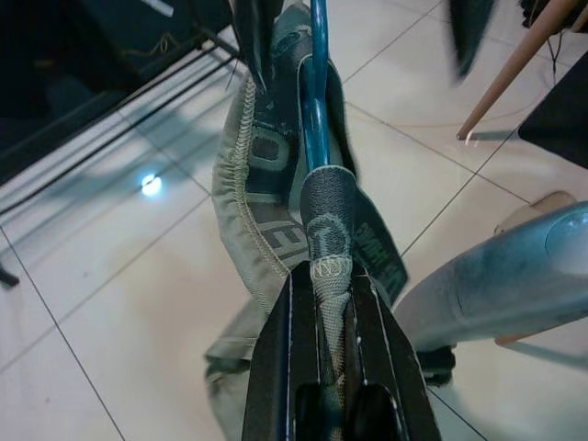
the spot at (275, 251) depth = 13.3 cm
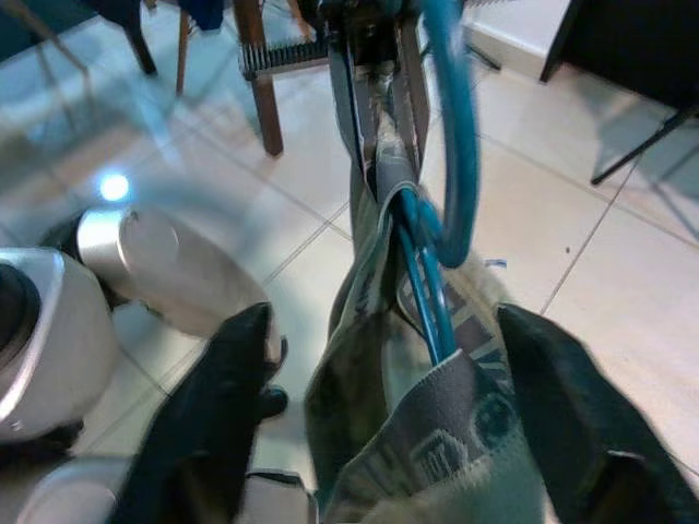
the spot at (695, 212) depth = 106.6 cm
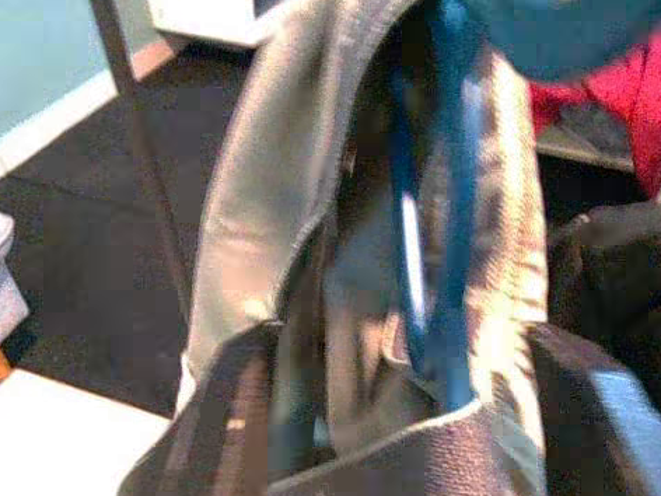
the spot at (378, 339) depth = 11.4 cm
